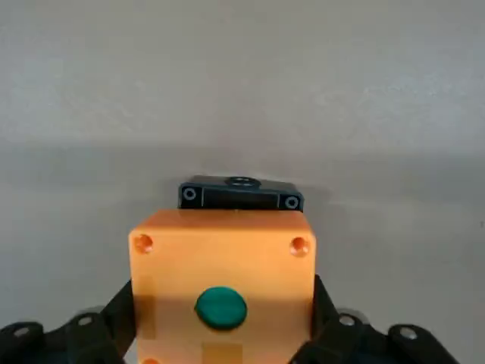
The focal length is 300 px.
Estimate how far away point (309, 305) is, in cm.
11.9
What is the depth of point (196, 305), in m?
0.124
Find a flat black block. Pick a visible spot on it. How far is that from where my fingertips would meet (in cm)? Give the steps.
Where the fingertips would meet: pixel (228, 281), depth ≈ 15.6 cm
Flat black block: pixel (240, 194), depth ≈ 16.1 cm
Forward = object depth − fingertip depth = 16.1 − 15.6 = 0.5 cm
Right of the fingertips ≈ 0.6 cm
Down from the fingertips ≈ -4.6 cm
Total distance = √(forward² + right² + down²) = √(0.5² + 0.6² + (-4.6)²) = 4.7 cm
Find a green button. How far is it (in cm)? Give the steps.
Position in the image: (221, 306)
Edge pixels: (204, 291), (239, 325)
Apparent span = √((239 − 204)² + (325 − 291)²) = 49 px
Physical span ≈ 2.1 cm
Depth = focal length × physical span / apparent span = 300 × 2.1 / 49 = 12.9 cm
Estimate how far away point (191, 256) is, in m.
0.121
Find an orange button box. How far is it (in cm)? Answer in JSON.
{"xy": [221, 287], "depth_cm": 12.3}
